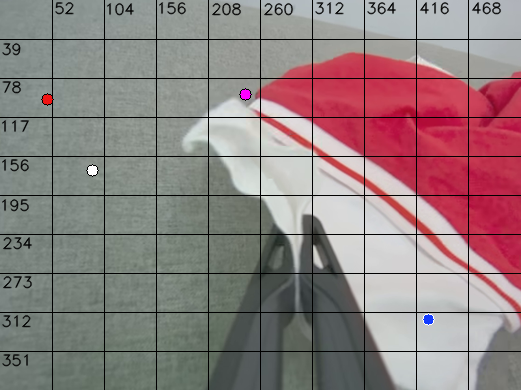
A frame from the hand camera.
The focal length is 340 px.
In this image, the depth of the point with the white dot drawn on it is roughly 5.7 in.
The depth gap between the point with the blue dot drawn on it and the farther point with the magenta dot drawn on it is 2.9 in.
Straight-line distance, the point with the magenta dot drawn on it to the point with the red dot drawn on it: 3.9 in.
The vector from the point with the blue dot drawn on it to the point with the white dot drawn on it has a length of 5.7 in.
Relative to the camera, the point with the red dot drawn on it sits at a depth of 6.5 in.
